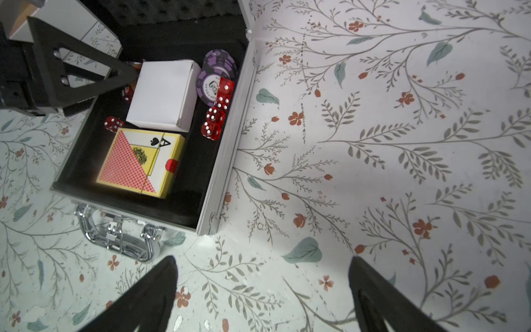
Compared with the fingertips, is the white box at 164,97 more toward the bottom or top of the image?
Top.
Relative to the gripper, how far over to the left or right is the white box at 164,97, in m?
Left: 0.114 meters.
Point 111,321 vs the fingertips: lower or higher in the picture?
Lower.
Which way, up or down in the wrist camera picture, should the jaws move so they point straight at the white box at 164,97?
Up.
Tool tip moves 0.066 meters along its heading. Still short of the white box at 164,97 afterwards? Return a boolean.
True
